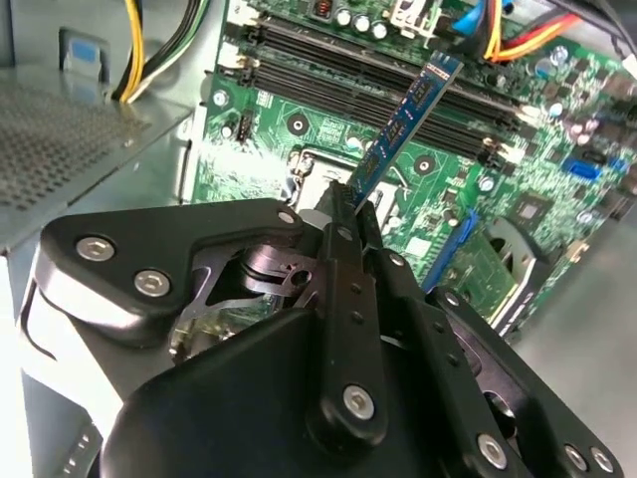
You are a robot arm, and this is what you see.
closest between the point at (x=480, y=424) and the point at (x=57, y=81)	the point at (x=480, y=424)
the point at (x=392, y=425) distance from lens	7.2 centimetres
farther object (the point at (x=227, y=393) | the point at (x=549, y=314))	the point at (x=549, y=314)
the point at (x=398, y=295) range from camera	11.1 centimetres
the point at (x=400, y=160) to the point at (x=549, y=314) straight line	15.6 centimetres
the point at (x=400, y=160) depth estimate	22.6 centimetres
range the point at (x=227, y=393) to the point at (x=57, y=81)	21.0 centimetres
